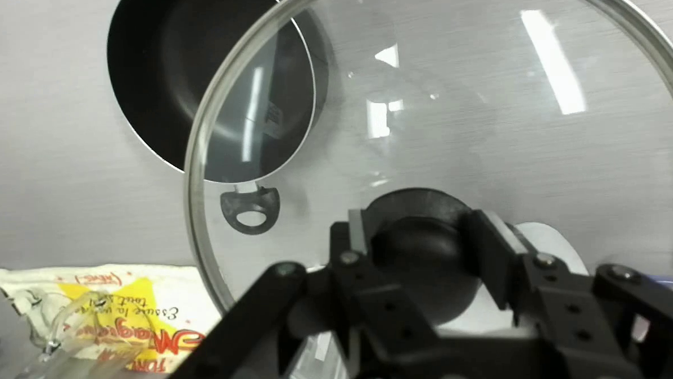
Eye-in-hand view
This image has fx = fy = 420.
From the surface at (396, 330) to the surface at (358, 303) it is 1.4 centimeters.
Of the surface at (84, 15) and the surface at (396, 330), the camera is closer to the surface at (396, 330).
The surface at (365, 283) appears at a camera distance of 11.3 centimeters.
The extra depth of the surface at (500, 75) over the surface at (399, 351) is 41.6 centimeters.
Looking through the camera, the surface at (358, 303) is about 10.1 centimeters away.
